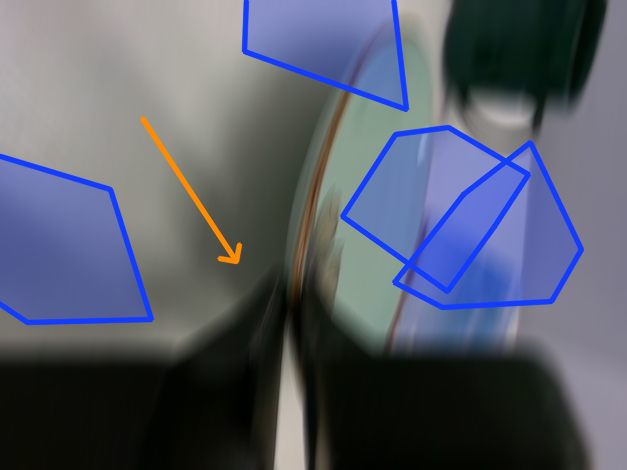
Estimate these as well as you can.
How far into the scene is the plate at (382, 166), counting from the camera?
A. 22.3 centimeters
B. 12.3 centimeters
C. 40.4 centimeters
A
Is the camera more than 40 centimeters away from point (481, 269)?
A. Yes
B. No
A
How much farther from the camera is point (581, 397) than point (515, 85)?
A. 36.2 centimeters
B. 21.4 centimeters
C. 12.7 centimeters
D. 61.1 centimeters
D
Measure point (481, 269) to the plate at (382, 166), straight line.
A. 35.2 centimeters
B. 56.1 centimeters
A
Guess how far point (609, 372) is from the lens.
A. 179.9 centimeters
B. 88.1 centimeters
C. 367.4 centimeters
B
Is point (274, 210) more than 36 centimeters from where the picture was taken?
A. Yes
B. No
B
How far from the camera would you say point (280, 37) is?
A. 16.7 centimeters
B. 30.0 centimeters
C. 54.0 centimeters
A
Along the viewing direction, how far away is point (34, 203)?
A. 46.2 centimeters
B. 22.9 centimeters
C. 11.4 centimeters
C
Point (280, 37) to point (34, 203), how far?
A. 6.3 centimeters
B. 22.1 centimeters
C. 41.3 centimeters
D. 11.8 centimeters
D
